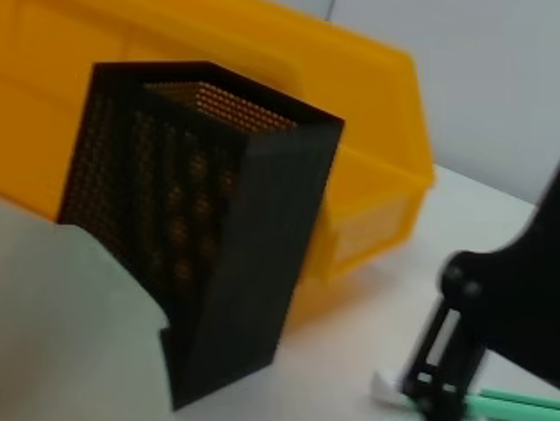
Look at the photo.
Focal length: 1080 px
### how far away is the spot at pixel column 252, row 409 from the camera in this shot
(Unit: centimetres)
42.4 cm

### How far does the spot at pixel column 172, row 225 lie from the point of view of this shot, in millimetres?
391 mm

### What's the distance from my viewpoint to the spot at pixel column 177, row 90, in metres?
0.446 m

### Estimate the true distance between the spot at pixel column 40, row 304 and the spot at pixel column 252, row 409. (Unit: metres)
0.096 m

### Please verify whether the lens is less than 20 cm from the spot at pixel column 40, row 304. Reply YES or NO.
NO

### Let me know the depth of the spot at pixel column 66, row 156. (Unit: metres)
0.529 m

